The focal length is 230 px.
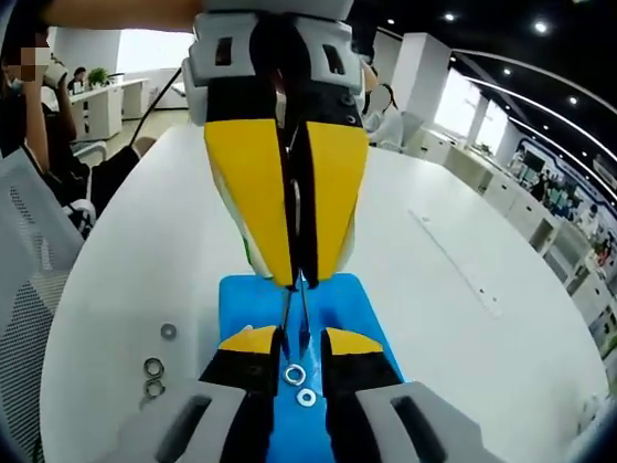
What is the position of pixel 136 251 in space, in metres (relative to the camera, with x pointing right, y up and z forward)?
(-0.206, -0.026, 0.225)

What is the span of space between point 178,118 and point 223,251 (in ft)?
13.26

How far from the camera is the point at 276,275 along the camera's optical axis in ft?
0.23

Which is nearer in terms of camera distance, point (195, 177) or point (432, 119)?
point (195, 177)

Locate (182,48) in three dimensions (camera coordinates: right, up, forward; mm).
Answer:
(-2287, 3334, 2803)

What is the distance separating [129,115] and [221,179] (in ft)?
14.94

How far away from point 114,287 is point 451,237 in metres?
0.58

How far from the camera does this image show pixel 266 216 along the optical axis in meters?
0.07

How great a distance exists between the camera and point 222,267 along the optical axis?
24.6cm

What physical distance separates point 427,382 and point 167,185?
0.47 meters

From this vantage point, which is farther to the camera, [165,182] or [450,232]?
[450,232]

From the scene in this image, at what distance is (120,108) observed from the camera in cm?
225.7

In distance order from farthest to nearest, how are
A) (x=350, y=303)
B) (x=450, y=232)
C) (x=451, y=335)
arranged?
(x=450, y=232) > (x=451, y=335) > (x=350, y=303)

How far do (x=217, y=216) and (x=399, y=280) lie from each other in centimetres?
26.8

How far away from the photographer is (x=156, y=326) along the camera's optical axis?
6.64 inches

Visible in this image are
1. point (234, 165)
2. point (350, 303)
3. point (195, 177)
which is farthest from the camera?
point (195, 177)

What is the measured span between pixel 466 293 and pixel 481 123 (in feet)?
20.61

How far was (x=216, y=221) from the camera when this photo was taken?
0.999 ft

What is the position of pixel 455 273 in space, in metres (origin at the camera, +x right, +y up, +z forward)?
(0.250, -0.073, 0.338)

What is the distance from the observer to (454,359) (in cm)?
20.7

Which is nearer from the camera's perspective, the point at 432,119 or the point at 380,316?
the point at 380,316

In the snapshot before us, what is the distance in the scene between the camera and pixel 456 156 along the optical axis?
250.9 cm

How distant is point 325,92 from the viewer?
79mm
